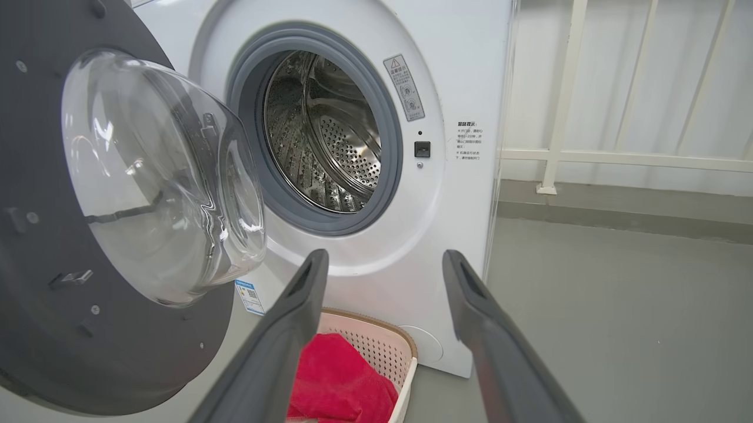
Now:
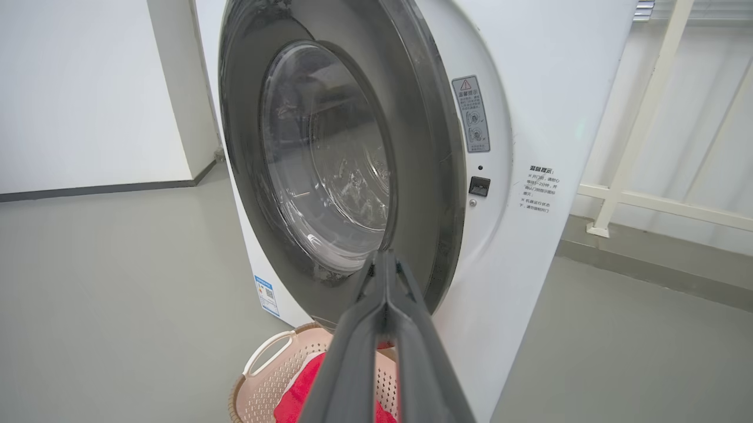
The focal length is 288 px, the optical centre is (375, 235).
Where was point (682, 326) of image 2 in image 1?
[629, 259]
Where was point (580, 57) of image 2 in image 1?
[478, 25]
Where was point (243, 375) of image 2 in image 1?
hidden
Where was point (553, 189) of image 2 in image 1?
[479, 138]
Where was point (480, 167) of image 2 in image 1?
[419, 132]
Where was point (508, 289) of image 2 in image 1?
[462, 234]
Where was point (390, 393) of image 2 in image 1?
[376, 355]
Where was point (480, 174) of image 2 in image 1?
[421, 139]
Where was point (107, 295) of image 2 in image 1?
hidden
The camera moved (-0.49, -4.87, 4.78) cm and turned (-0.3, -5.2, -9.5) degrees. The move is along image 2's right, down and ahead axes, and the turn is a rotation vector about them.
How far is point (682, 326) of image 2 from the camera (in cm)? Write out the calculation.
Match in image 1: (629, 259)
Lens distortion: too large to triangulate
Depth ≈ 78.2 cm
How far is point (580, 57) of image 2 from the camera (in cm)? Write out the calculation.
Match in image 1: (478, 25)
Lens distortion: too large to triangulate
Depth ≈ 24.3 cm
